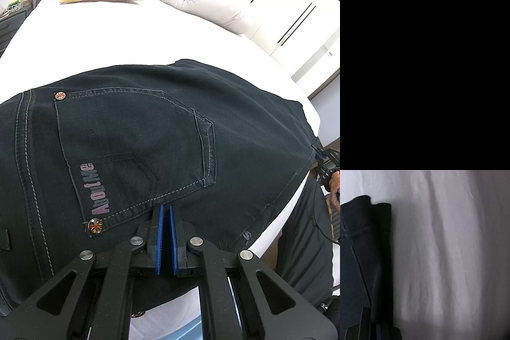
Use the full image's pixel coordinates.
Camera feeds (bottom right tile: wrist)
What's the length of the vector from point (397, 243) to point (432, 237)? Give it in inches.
1.6 in.

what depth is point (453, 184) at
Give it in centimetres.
10.1 cm.

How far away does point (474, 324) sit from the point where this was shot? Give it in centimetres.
9.0 cm.

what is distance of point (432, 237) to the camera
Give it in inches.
4.6 in.

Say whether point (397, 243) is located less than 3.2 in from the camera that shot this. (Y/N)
N.

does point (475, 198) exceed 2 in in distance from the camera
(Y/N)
Y.

